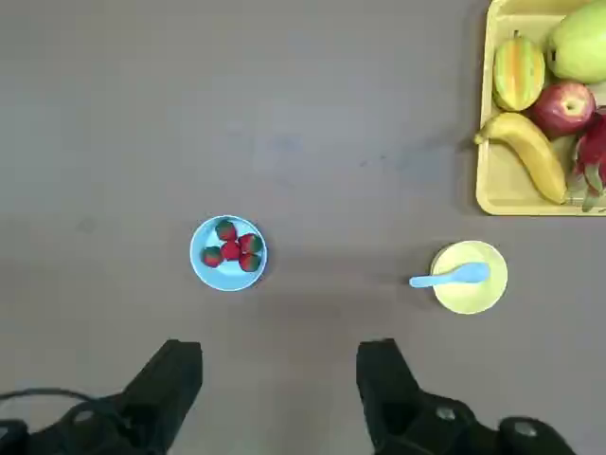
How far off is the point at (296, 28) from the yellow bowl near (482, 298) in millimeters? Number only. 519
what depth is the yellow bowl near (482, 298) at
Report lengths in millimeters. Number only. 588
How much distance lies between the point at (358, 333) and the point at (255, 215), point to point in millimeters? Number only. 268
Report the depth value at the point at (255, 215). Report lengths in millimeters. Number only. 606
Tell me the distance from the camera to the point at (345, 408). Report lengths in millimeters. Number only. 653
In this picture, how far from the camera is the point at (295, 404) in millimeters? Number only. 652
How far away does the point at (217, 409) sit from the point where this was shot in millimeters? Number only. 653
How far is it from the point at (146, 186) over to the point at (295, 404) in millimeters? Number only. 457
